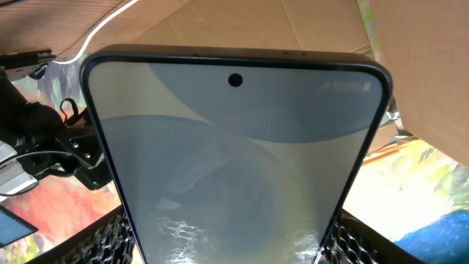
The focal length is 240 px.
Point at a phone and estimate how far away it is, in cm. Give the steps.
Pixel: (237, 127)
Edges: (105, 154), (364, 155)
Size in pixels = √((364 - 105)² + (155 - 154)²) = 259 px
Actual size ≈ 7.7 cm
Depth = focal length × actual size / size in pixels = 240 × 7.7 / 259 = 7.1 cm
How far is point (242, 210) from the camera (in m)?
0.083
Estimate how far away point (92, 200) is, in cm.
130.1
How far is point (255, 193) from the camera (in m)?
0.079
